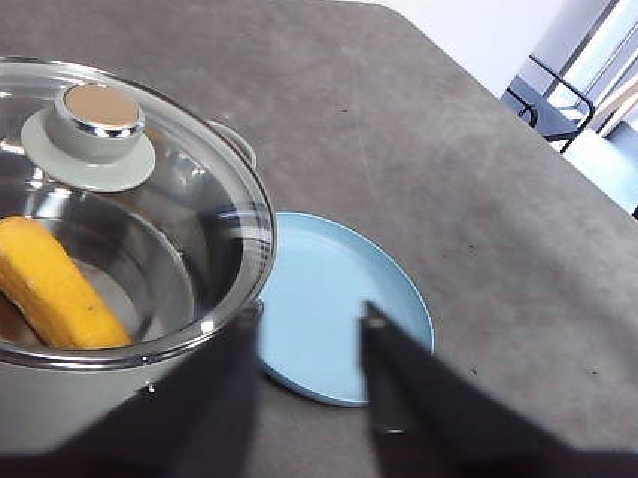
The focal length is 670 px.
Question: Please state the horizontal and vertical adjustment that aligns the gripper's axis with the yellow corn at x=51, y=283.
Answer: 14.9 centimetres left / 11.7 centimetres down

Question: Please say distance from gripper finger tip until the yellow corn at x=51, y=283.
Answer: ~29.9 centimetres

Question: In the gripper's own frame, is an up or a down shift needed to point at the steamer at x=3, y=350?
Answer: down

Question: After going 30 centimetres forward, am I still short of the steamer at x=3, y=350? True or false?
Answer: false

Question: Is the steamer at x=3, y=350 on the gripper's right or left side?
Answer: left

